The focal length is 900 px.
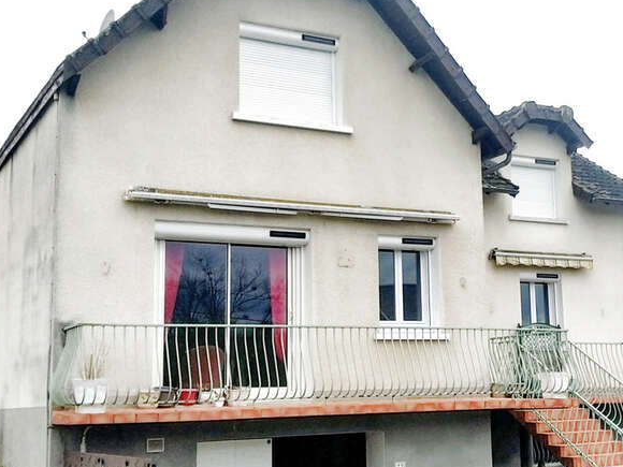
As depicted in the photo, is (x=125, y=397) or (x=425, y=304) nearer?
(x=125, y=397)

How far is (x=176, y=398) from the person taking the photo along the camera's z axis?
12.1 m

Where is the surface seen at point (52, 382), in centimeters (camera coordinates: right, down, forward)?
(-327, 190, 1203)

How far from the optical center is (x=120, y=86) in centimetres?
1315

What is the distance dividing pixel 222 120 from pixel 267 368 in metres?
3.72

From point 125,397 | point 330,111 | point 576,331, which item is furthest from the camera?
point 576,331

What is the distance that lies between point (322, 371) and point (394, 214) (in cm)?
275

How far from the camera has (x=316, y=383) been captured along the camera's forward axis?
13.5 metres

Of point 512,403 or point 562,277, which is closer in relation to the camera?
point 512,403

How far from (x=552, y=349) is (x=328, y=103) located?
5667mm

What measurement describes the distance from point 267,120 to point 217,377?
3896mm

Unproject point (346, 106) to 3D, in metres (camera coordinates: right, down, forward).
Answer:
(0.57, -2.04, 14.55)

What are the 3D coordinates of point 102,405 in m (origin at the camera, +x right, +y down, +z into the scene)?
(-2.57, 2.14, 11.67)

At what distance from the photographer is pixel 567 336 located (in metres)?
17.8

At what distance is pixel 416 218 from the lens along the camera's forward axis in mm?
14495

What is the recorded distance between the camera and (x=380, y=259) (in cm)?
1477

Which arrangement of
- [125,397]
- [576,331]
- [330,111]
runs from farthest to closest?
[576,331] > [330,111] > [125,397]

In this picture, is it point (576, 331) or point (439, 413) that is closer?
point (439, 413)

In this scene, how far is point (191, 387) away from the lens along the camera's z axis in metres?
12.7

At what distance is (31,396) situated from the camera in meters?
13.0

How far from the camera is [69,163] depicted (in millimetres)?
12640

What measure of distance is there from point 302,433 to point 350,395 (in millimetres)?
952

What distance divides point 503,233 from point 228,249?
22.4 ft
